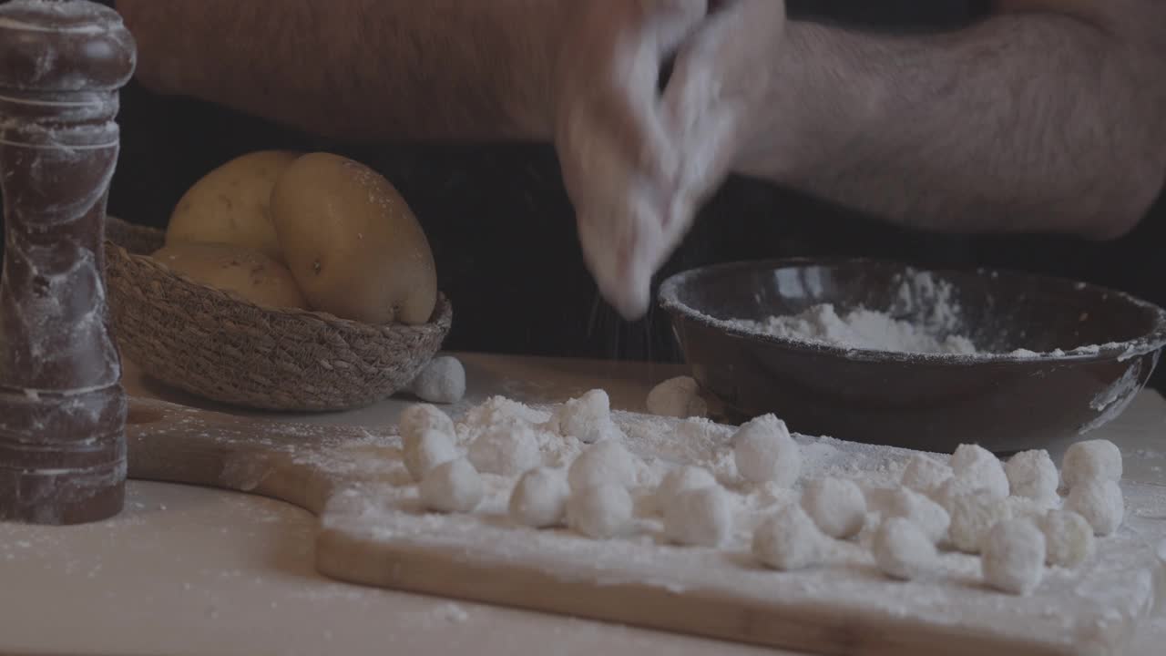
The distance from the woven basket at (254, 339) to the flour-dusted dough ball at (1013, 557) is 1.5 feet.
The distance from the camera to the woven basket comes out to 3.9 feet.
Seen from the camera, the flour-dusted dough ball at (1013, 557) lies at a depth of 3.1 feet.
As the crow flies, the yellow potato at (353, 241) to the flour pile at (881, 324) is 1.1 feet.
The yellow potato at (353, 241) sits 4.0 feet from the camera.
The distance from the surface at (903, 209) to the surface at (277, 514) is 2.1 feet.
The distance between the lens and the surface at (284, 21) is 4.9 feet.
The range from the camera to the flour pile at (881, 324) is 4.3 feet.
